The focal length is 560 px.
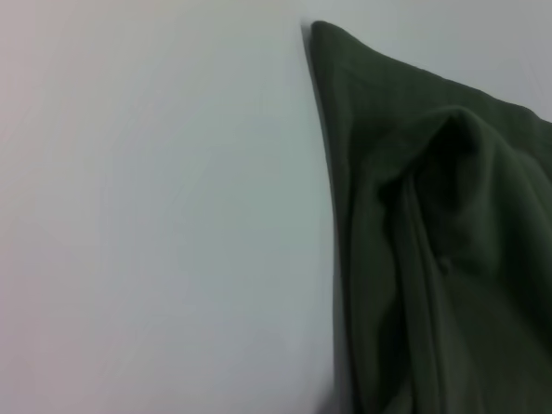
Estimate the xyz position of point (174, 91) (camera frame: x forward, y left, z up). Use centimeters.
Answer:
(20.5, 3.7, 4.2)

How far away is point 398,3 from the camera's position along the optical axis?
1.045ft

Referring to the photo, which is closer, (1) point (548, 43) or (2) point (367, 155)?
(2) point (367, 155)

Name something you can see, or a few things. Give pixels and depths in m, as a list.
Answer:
- shirt [440,247]: 0.274 m

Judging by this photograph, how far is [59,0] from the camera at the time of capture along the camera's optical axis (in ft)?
0.597

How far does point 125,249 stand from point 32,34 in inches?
2.84

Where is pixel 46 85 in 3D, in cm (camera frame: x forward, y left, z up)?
(17.4, 7.0, 3.7)

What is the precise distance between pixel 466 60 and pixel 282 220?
0.200m

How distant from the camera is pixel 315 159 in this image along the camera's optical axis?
9.64 inches

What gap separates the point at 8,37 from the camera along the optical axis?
17.0cm

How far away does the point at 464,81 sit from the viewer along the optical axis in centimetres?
34.6

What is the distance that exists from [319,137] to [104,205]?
0.354 feet

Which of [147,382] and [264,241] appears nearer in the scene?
[147,382]

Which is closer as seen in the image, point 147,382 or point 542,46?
point 147,382

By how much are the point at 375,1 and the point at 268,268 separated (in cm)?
17.0

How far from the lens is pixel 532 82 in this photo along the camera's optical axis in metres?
0.412

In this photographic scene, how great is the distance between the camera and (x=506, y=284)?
28.9 centimetres

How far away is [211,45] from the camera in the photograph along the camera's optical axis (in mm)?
222
